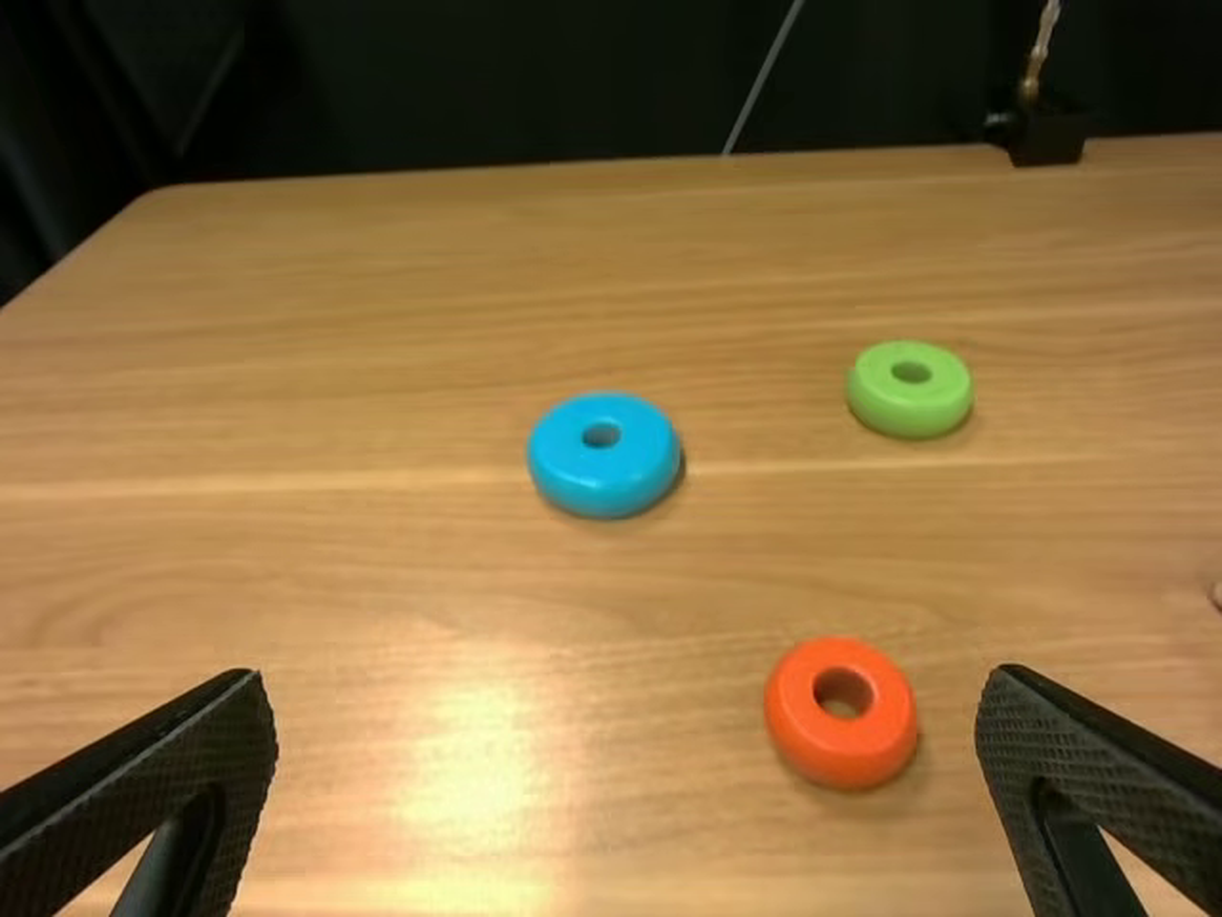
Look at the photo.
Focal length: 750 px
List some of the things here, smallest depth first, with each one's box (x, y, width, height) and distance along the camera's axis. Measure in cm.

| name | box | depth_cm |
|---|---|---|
| red ring | [766, 638, 152, 151] | 19.8 |
| blue ring | [527, 394, 155, 124] | 29.3 |
| green ring | [848, 340, 126, 99] | 31.4 |

